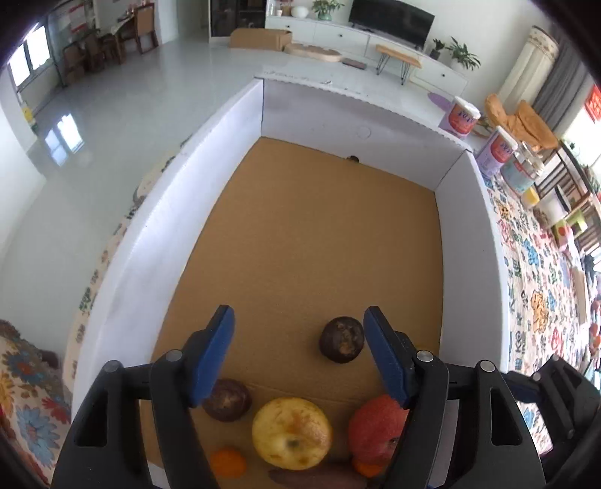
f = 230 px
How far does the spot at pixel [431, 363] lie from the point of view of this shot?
The depth is 2.8 in.
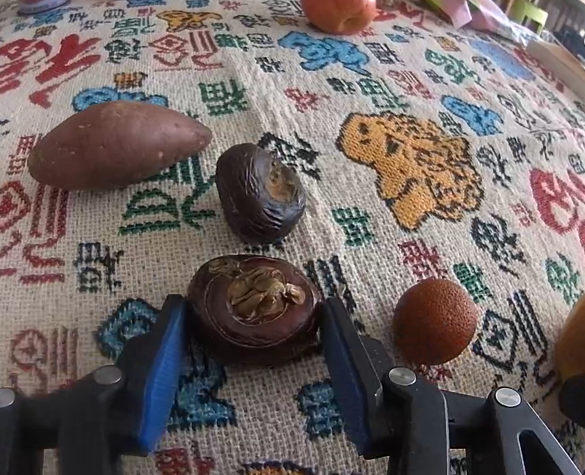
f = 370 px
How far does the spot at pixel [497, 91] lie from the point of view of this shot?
The depth is 11.6 in.
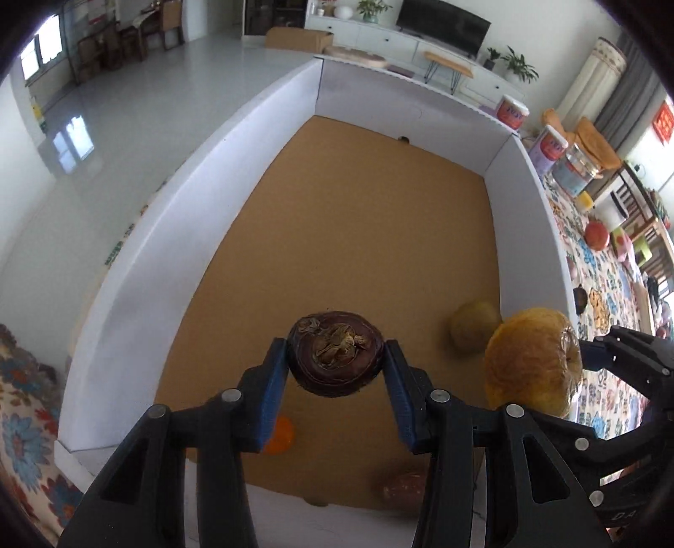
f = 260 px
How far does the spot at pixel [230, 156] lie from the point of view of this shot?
The depth is 6.9 in.
